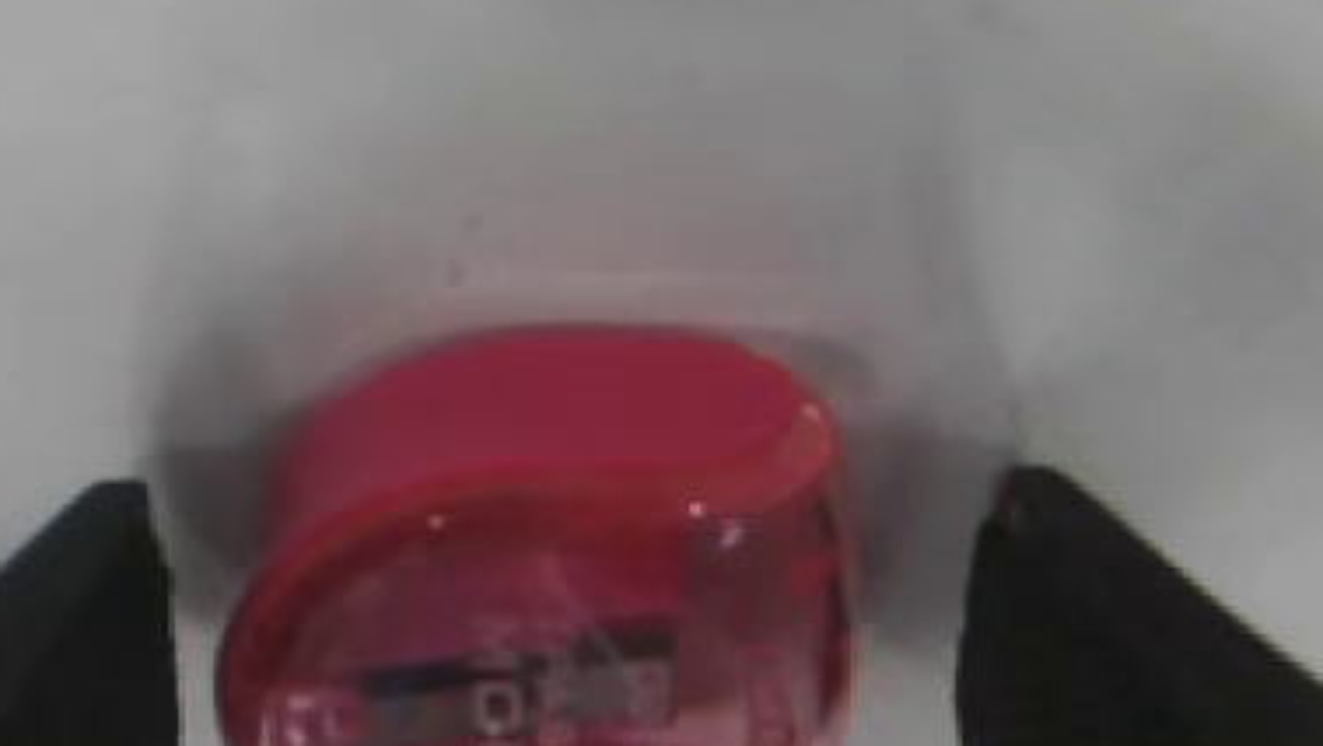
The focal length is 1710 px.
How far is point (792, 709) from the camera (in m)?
0.112
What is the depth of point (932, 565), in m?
0.124
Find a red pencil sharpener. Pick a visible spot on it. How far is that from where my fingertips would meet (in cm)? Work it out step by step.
Where the fingertips would meet: pixel (556, 525), depth ≈ 12.1 cm
Red pencil sharpener: pixel (540, 653), depth ≈ 10.7 cm
Ahead = object depth − fingertip depth = 10.7 − 12.1 = -1.4 cm
Right of the fingertips ≈ -0.1 cm
Down from the fingertips ≈ 0.5 cm
Total distance = √(ahead² + right² + down²) = √((-1.4)² + (-0.1)² + 0.5²) = 1.5 cm
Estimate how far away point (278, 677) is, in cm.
10.7
